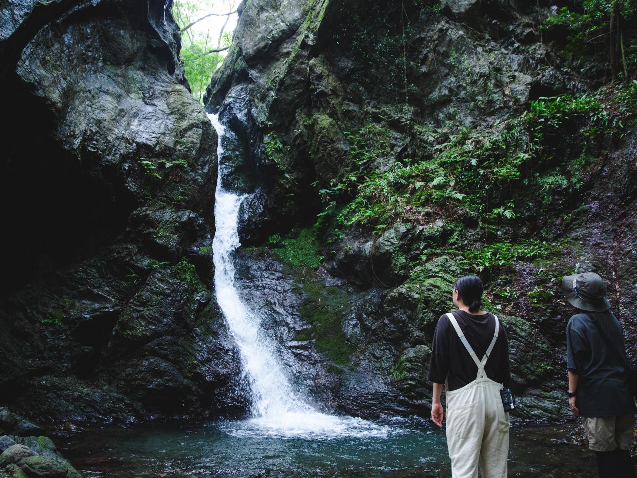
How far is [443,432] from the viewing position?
20.7 ft

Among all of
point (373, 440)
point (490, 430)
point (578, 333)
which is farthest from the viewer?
point (373, 440)

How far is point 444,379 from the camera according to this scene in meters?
2.82

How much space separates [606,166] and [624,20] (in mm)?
4852

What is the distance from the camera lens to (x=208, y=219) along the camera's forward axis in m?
11.9

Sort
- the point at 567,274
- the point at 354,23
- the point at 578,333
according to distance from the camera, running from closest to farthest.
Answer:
1. the point at 578,333
2. the point at 567,274
3. the point at 354,23

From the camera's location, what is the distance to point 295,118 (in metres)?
13.7

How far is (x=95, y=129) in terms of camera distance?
9.36 m

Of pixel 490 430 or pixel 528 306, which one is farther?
pixel 528 306

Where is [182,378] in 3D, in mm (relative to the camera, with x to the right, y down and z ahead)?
(-2887, 2970, 8116)

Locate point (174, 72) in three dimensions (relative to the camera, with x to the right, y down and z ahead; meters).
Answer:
(-5.31, -6.14, 14.13)

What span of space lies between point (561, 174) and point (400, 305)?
511 centimetres

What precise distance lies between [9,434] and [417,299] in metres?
7.29

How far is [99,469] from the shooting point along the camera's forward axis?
4.78 metres

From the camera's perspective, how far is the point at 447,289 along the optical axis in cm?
787

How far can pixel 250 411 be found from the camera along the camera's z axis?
8.07 meters

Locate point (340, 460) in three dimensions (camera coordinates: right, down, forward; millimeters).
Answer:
(298, 2992, 5111)

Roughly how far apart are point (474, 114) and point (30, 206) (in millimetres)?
11834

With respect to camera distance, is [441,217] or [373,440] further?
[441,217]

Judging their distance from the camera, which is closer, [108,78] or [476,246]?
[476,246]

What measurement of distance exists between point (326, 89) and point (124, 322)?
31.5 feet

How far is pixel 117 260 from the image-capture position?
31.2ft

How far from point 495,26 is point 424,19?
2.28 m
